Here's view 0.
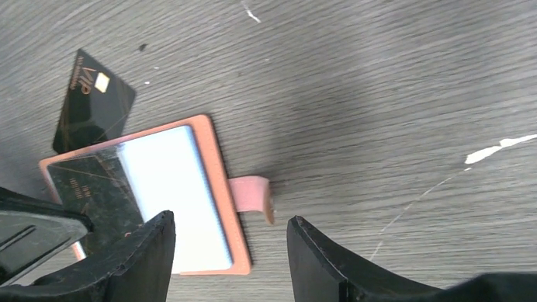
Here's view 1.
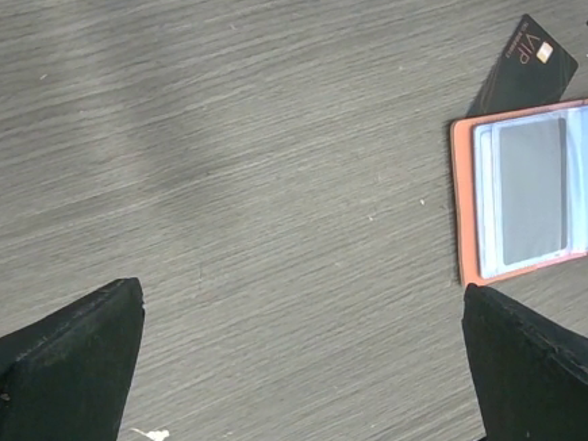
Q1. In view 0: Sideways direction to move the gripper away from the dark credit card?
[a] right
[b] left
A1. a

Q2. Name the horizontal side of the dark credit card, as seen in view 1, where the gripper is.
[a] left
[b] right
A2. a

